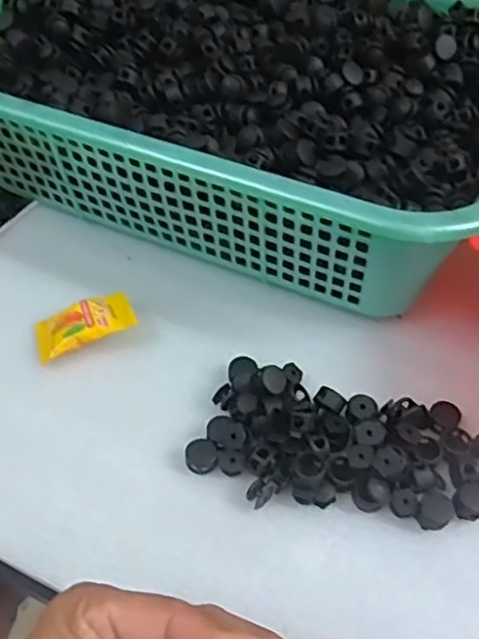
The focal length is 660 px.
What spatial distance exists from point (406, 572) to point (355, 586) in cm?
2.6

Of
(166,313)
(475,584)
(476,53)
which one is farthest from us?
(476,53)

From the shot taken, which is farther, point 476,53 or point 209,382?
point 476,53

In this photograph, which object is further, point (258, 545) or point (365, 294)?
point (365, 294)

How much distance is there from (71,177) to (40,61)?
0.11m

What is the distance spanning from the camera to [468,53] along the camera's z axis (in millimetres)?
464

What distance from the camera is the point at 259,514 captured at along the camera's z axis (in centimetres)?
32.5

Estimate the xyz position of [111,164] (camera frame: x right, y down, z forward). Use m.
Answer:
(-0.077, -0.092, 0.401)

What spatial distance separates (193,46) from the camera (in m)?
0.48

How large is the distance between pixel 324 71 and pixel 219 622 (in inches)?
14.29

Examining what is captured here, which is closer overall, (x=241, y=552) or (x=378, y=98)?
(x=241, y=552)

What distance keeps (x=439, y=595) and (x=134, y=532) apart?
5.92 inches

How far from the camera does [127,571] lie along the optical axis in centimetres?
30.8

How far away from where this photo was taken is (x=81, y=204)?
1.500 feet

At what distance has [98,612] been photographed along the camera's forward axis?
23.1cm

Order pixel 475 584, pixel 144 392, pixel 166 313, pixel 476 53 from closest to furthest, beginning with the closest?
1. pixel 475 584
2. pixel 144 392
3. pixel 166 313
4. pixel 476 53

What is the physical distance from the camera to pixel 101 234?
45.7 cm

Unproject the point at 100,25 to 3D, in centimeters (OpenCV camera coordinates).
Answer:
(-10.1, -21.1, 49.4)

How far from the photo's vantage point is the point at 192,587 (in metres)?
0.30

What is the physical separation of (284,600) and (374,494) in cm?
6.8

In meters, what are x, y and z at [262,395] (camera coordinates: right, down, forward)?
(0.013, 0.042, 0.356)

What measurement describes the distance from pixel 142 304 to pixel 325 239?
4.92 inches

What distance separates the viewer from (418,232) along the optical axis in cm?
32.3
